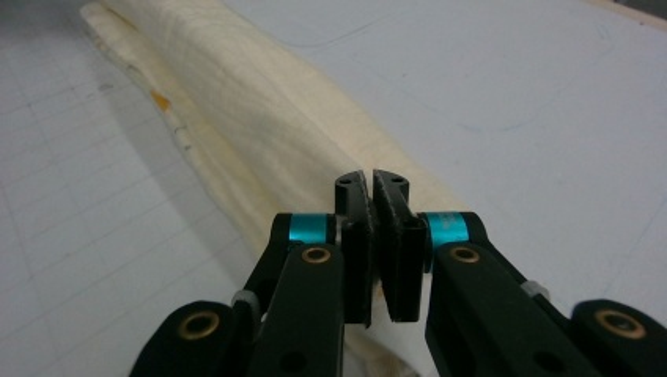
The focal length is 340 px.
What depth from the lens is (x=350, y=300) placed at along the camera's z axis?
0.262 feet

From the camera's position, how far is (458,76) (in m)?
0.218

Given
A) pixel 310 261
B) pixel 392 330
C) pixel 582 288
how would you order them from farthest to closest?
pixel 582 288 > pixel 392 330 > pixel 310 261

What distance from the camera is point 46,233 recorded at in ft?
0.486

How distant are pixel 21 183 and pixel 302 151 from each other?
0.150 metres

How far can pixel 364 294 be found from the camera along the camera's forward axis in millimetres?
80

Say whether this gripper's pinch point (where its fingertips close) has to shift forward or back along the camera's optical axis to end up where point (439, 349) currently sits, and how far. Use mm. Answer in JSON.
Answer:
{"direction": "back", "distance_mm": 43}

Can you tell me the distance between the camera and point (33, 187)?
0.163 m

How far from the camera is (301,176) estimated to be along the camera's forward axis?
4.59 inches

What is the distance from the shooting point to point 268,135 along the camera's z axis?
0.417 feet

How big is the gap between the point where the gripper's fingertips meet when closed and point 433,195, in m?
0.056

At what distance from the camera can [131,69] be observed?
0.215 m

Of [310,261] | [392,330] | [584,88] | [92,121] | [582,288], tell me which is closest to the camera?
[310,261]

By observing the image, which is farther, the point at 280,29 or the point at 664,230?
the point at 280,29

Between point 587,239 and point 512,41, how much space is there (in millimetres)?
161

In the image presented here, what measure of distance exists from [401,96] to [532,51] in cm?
11.1

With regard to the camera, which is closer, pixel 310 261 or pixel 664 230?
pixel 310 261

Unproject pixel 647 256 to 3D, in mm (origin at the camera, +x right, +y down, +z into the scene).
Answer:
(133, 29, 144)

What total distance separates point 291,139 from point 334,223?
46mm

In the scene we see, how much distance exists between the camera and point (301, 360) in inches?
1.79

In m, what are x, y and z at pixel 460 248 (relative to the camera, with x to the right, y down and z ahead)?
(0.026, 0.013, 0.071)

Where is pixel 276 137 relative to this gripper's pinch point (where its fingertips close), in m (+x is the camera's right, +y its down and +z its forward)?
(-0.030, -0.025, 0.012)

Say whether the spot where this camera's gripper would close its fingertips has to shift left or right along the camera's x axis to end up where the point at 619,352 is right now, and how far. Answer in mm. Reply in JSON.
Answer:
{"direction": "right", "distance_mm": 31}

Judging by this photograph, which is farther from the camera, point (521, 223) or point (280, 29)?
point (280, 29)

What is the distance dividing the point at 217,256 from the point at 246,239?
0.014 m

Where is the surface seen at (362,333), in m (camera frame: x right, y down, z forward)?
(0.009, 0.043, 0.099)

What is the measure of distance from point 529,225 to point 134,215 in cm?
17.8
